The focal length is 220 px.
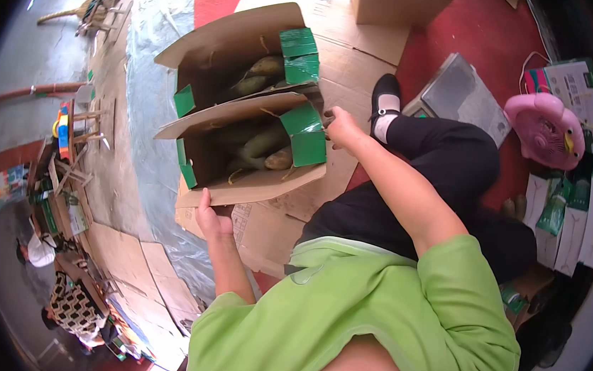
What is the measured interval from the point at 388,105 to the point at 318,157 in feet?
1.043

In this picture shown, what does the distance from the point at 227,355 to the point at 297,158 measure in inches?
13.81

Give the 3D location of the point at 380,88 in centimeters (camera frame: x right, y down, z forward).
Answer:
(25.8, -30.0, 59.3)

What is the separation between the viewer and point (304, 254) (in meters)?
0.402

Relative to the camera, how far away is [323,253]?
0.356 m

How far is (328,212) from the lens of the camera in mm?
407

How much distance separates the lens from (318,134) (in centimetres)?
42.0

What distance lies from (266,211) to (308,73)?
520 millimetres

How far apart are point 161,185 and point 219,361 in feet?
2.976

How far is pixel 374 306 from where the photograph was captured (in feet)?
0.660

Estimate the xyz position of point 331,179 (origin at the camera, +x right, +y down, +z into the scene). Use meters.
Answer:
(0.116, -0.020, 0.713)

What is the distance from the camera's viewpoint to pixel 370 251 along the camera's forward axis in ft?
1.063

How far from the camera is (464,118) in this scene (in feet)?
1.579

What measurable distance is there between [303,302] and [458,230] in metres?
0.195

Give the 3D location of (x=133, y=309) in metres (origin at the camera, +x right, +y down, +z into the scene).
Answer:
(-1.626, 1.226, 1.426)

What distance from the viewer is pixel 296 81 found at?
0.407m

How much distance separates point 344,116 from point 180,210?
2.743ft

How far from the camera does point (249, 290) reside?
0.391m
